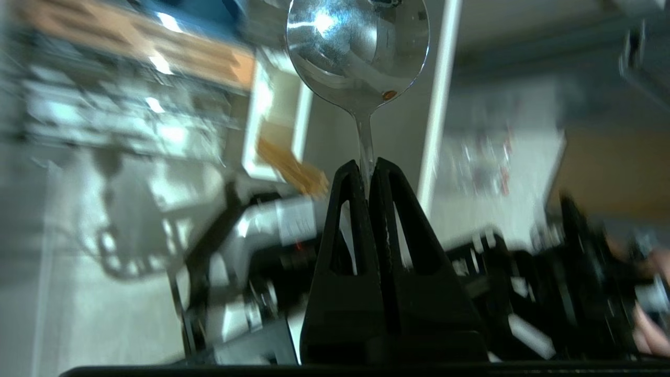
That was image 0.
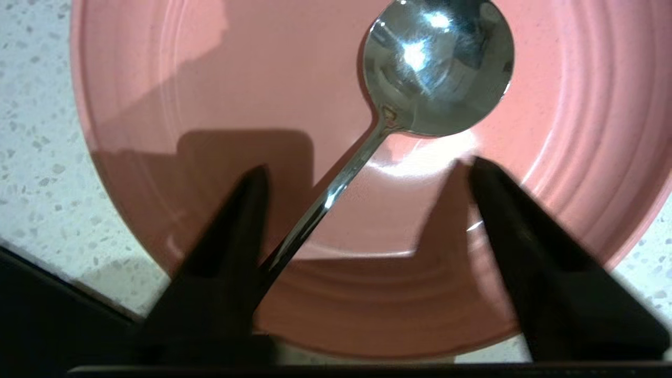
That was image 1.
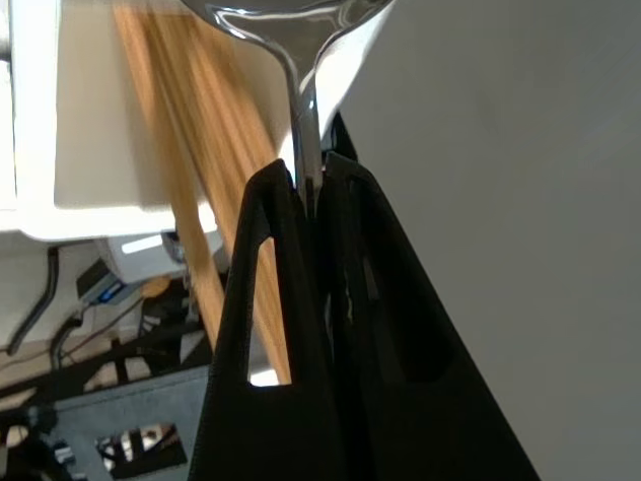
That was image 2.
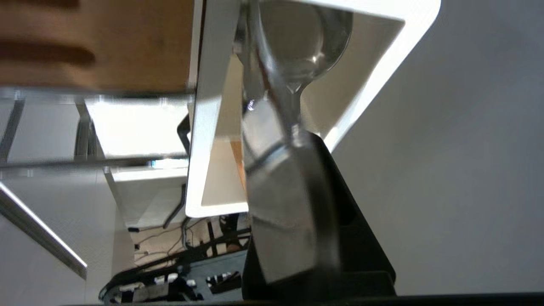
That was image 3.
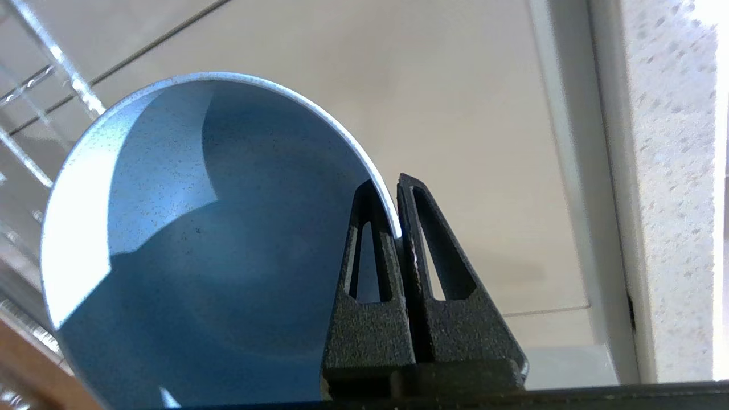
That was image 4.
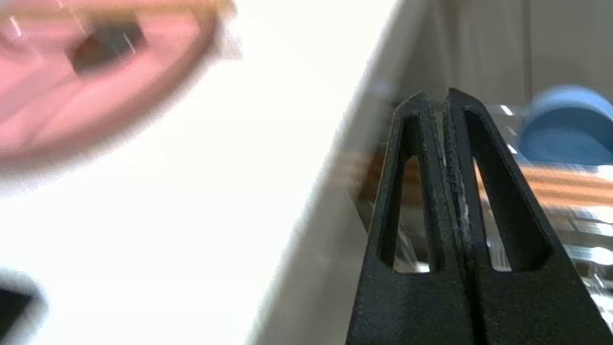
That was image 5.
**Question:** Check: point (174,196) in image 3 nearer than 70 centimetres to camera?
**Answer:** no

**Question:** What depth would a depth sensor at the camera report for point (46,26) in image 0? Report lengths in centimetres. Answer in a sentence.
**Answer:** Point (46,26) in image 0 sits 36.1 centimetres from the camera.

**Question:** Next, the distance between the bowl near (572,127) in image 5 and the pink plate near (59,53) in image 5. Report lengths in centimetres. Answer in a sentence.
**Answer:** From the bowl near (572,127) in image 5 to the pink plate near (59,53) in image 5 it is 45.4 centimetres.

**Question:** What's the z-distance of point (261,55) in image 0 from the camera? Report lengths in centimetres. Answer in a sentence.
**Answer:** The camera depth at point (261,55) in image 0 is 45.7 centimetres.

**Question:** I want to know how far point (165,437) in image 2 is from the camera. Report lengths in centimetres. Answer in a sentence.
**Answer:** Looking through the camera, point (165,437) in image 2 is about 43.8 centimetres away.

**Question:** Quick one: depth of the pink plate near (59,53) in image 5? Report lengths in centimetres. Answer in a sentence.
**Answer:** Measured from the camera, the pink plate near (59,53) in image 5 is 37.3 centimetres away.

